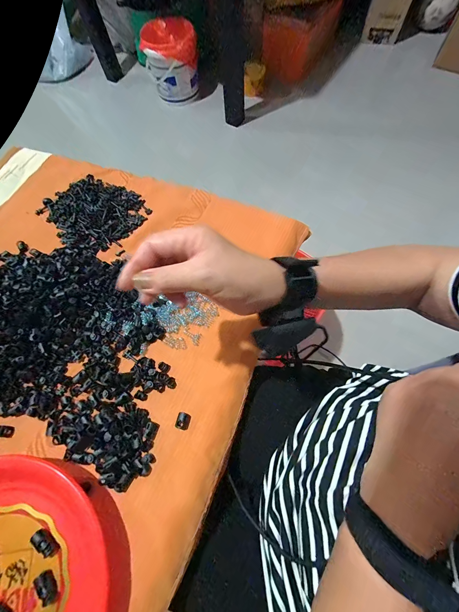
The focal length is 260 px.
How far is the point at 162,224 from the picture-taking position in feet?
1.536

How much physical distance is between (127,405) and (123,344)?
0.087 m

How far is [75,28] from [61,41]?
0.106m

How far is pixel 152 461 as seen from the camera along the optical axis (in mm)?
320

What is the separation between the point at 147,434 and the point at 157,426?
0.015 meters

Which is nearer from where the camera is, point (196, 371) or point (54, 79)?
point (196, 371)

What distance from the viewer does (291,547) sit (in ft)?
0.947

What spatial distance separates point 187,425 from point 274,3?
1593mm

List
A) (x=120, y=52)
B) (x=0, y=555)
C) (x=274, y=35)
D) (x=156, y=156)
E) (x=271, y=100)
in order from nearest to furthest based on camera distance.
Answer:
(x=0, y=555) → (x=274, y=35) → (x=271, y=100) → (x=120, y=52) → (x=156, y=156)

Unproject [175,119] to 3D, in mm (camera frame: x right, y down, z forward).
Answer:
(-316, -1102, 1511)

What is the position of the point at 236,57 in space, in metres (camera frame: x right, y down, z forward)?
(0.036, -1.216, 1.254)

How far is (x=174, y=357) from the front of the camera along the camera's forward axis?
1.221ft

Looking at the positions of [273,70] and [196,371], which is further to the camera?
[273,70]

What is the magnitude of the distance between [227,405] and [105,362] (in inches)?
7.36

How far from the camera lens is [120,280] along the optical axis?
0.220 meters

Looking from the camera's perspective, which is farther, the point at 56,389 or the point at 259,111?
the point at 259,111

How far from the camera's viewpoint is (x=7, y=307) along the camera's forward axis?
1.218ft

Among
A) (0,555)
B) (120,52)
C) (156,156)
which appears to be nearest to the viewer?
(0,555)

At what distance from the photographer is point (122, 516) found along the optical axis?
30.1 cm

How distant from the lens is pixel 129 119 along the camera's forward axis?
1848 millimetres

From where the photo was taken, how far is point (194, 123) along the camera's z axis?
1.505 meters

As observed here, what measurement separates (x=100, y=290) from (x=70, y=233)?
0.153 metres

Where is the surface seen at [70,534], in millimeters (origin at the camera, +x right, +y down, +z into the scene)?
(-178, 256, 286)
